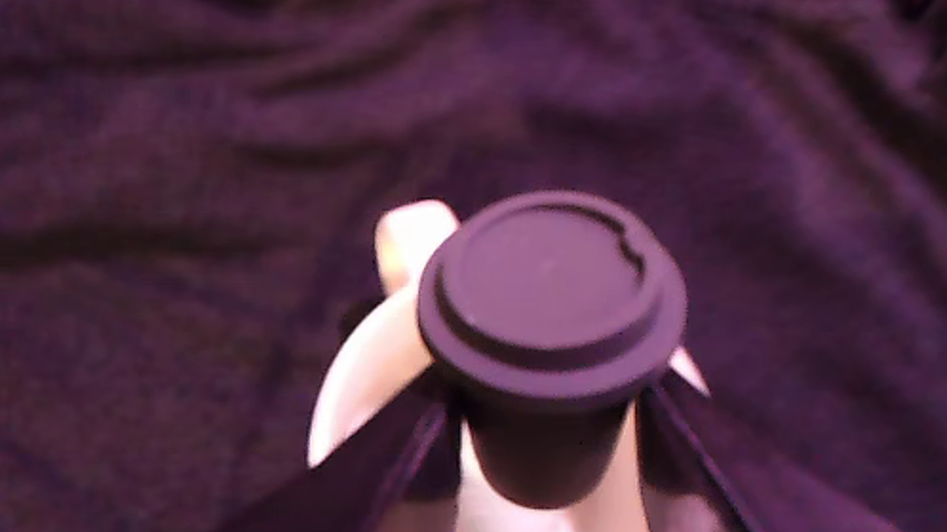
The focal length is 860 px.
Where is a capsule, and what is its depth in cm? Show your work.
Position in the image: (554, 295)
Edges: (455, 388), (684, 286)
Span in the image = sqrt((684 - 455)^2 + (388 - 286)^2) = 251 px
Physical span ≈ 3.4 cm
Depth = focal length * physical span / span in the image = 860 * 3.4 / 251 = 11.6 cm
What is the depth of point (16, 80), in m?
0.265
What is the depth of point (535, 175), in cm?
27.3
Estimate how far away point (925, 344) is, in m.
0.271
